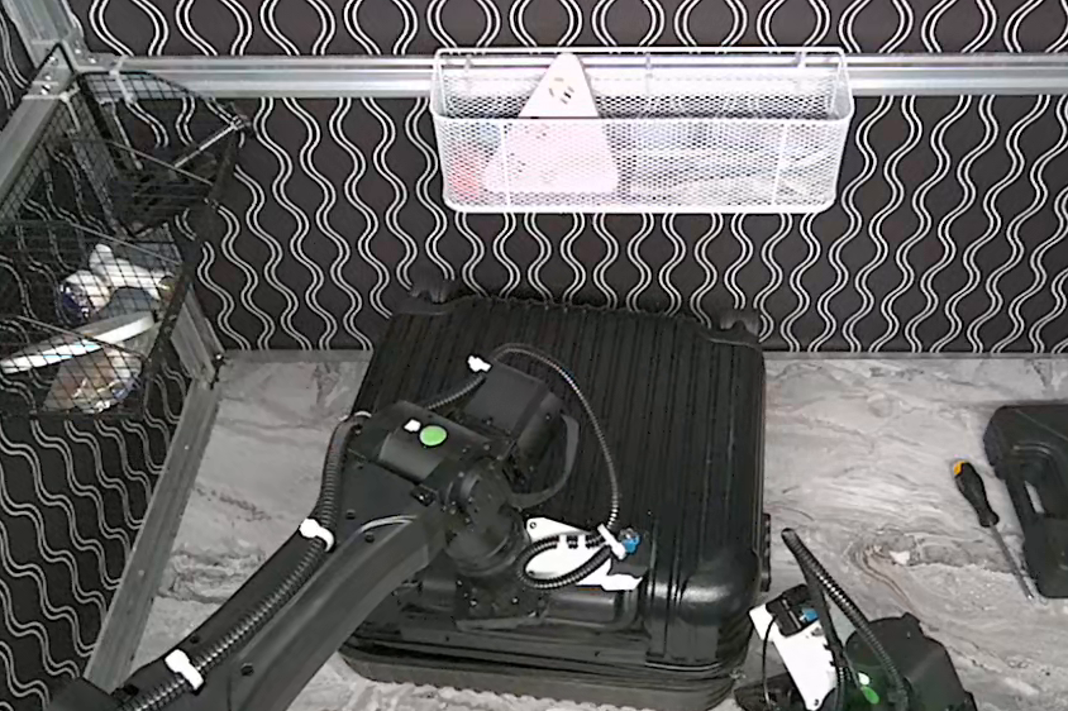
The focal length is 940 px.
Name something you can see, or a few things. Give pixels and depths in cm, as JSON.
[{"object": "silver items in black basket", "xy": [106, 309], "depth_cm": 87.5}, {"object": "pink triangular card", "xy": [558, 146], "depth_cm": 88.5}, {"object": "black wire corner basket", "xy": [61, 289], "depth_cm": 85.5}, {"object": "aluminium frame crossbar", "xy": [99, 71], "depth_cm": 92.7}, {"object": "black handled screwdriver", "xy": [972, 483], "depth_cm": 107.9}]
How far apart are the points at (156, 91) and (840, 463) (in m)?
0.839
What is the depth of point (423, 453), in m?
0.553
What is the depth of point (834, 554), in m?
1.043
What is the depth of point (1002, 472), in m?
1.087
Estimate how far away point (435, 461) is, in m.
0.549
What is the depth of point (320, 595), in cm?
49.0
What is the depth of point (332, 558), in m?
0.502
